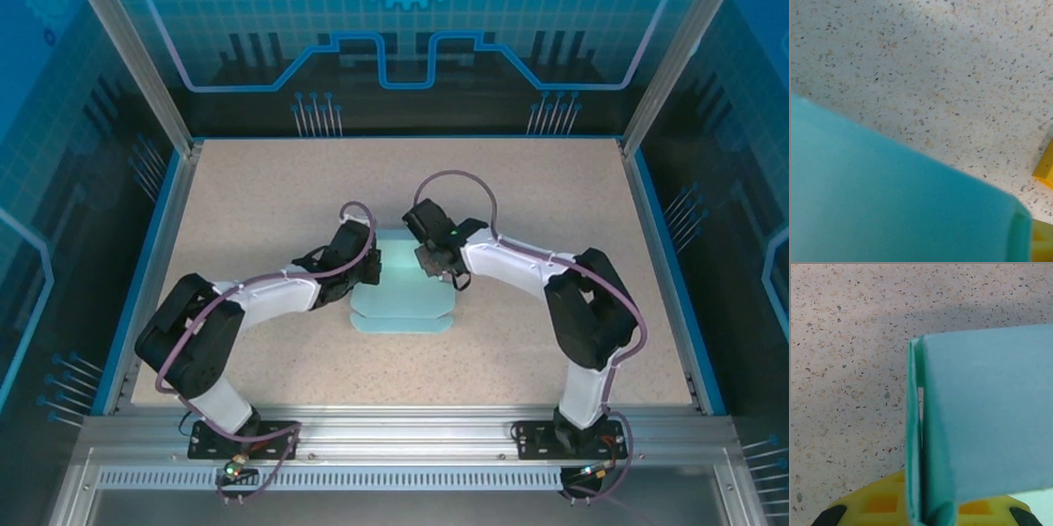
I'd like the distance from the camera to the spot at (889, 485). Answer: 3 inches
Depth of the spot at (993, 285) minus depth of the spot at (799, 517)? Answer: 3 inches
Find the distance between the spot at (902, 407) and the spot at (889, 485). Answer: 4 inches
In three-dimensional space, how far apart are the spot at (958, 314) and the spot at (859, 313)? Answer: 3 inches
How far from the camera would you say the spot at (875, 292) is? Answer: 8 inches
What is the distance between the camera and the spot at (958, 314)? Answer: 8 inches
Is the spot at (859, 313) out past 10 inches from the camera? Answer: no
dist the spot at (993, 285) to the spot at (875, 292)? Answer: 4 inches
